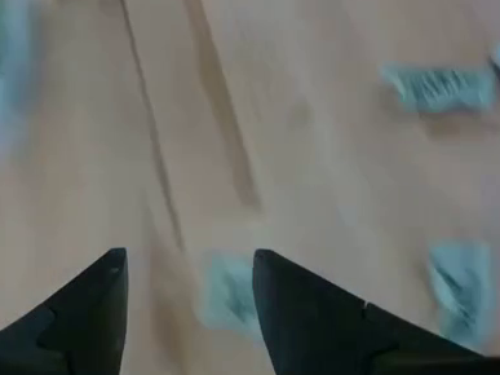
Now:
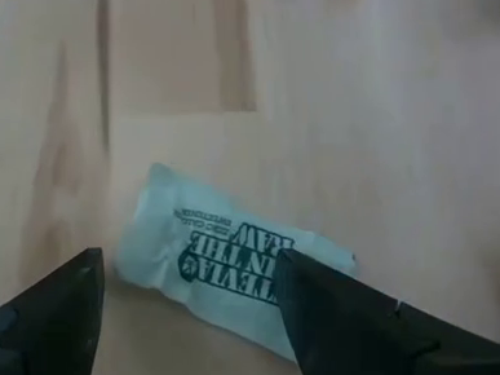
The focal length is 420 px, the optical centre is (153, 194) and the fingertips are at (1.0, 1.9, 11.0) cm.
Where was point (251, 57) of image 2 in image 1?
[251, 169]
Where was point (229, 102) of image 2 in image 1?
[243, 201]
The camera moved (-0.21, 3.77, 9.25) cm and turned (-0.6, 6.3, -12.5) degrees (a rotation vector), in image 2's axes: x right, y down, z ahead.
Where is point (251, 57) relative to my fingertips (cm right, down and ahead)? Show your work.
Same point in image 1: (251, 169)
Lens distortion: small
Without the rotation = (251, 169) rotated by (0.6, -6.3, 12.5) degrees = (207, 182)
Disparity in y = 182 - 57 = 125 px
Pixels from centre = 182 - 194 = -12 px
Depth = (focal length · move down - pixels from centre · move ahead) / disparity = (420 · 3.77 - (-12) · 9.25) / 125 = (1583.4 - (-111)) / 125 = 1694.4 / 125 = 13.6 cm
Right of the camera = (x - centre x) · depth / focal length = (251 - 153) · 13.6 / 420 = 3.2 cm
Down from the camera = (y - centre y) · depth / focal length = (57 - 194) · 13.6 / 420 = -4.4 cm
From the fingertips = (right, down, depth) - fingertips = (3.2, -4.4, 13.6) - (1.0, 1.9, 11.0) = (2.2, -6.3, 2.6) cm
Would the fingertips close on that exact spot? no
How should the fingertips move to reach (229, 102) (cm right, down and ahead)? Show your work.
Same point in image 1: (243, 201)
Lens distortion: small
Without the rotation = (243, 201) rotated by (0.6, -6.3, 12.5) degrees = (193, 211)
Disparity in y = 211 - 102 = 109 px
Pixels from centre = 211 - 194 = 17 px
Depth = (focal length · move down - pixels from centre · move ahead) / disparity = (420 · 3.77 - 17 · 9.25) / 109 = (1583.4 - 157.25) / 109 = 1426.15 / 109 = 13.1 cm
Right of the camera = (x - centre x) · depth / focal length = (229 - 153) · 13.1 / 420 = 2.4 cm
Down from the camera = (y - centre y) · depth / focal length = (102 - 194) · 13.1 / 420 = -2.9 cm
From the fingertips = (right, down, depth) - fingertips = (2.4, -2.9, 13.1) - (1.0, 1.9, 11.0) = (1.4, -4.8, 2.1) cm
Would the fingertips close on that exact spot? no
